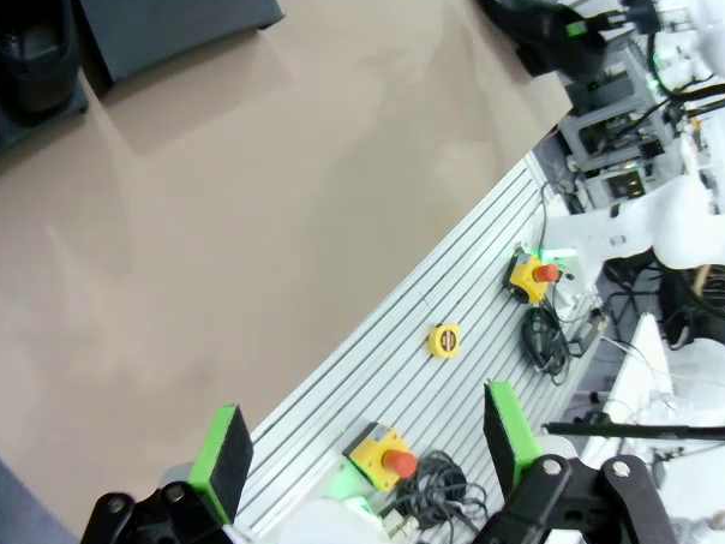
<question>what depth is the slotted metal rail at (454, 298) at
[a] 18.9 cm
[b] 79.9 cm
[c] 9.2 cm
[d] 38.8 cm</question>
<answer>b</answer>
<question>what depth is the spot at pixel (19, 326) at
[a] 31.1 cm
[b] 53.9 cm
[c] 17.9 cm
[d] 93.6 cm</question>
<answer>a</answer>
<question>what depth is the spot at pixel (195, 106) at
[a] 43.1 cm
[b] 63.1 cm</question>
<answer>a</answer>
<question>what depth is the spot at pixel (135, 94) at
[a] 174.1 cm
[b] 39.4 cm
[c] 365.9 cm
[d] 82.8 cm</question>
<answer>b</answer>
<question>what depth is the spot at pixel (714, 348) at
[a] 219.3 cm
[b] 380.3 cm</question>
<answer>a</answer>
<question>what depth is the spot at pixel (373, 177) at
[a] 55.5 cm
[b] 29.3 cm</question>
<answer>a</answer>
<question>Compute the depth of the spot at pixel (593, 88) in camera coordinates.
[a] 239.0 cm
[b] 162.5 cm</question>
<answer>a</answer>
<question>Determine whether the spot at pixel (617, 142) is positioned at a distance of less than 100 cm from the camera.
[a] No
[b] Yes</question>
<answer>a</answer>
